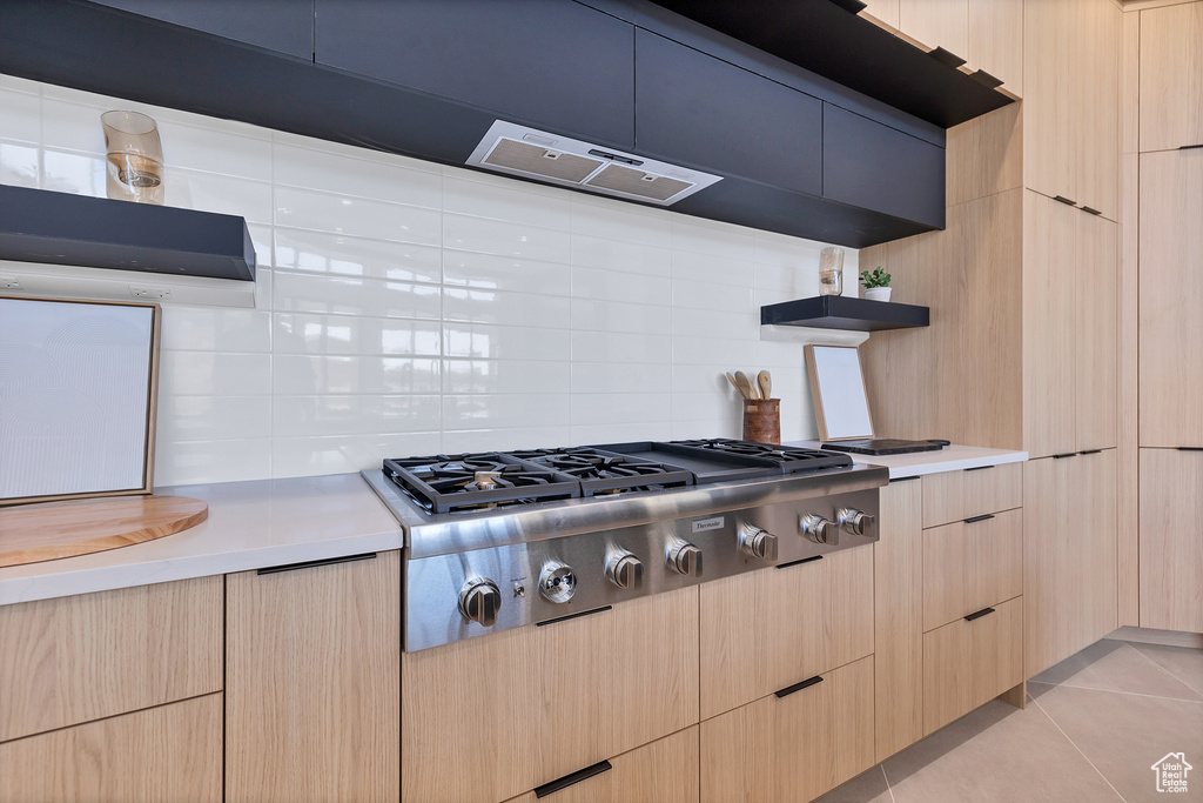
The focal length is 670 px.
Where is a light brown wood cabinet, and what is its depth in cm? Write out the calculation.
Position in the image: (898, 616)
Opposite edges: (893, 754), (900, 482)
Apparent size = √((900 - 893)² + (754 - 482)²) = 272 px
True size ≈ 77.7 cm
Depth = focal length × true size / apparent size = 670 × 77.7 / 272 = 191.4 cm
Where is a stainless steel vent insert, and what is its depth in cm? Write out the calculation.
Position in the image: (585, 166)
Opposite edges: (479, 145), (717, 181)
Apparent size = √((717 - 479)² + (181 - 145)²) = 241 px
True size ≈ 66.1 cm
Depth = focal length × true size / apparent size = 670 × 66.1 / 241 = 183.8 cm
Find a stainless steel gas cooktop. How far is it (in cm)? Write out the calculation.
Position in the image: (609, 524)
Opposite edges: (407, 550), (887, 479)
Apparent size = √((887 - 407)² + (550 - 479)²) = 485 px
True size ≈ 103.2 cm
Depth = focal length × true size / apparent size = 670 × 103.2 / 485 = 142.6 cm
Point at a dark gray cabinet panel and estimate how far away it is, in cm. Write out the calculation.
Position in the image: (724, 116)
Opposite edges: (636, 77), (820, 162)
Apparent size = √((820 - 636)² + (162 - 77)²) = 203 px
True size ≈ 58.1 cm
Depth = focal length × true size / apparent size = 670 × 58.1 / 203 = 191.8 cm
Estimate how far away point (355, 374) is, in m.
1.740
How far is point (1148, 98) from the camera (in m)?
2.731
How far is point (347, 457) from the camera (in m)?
1.732
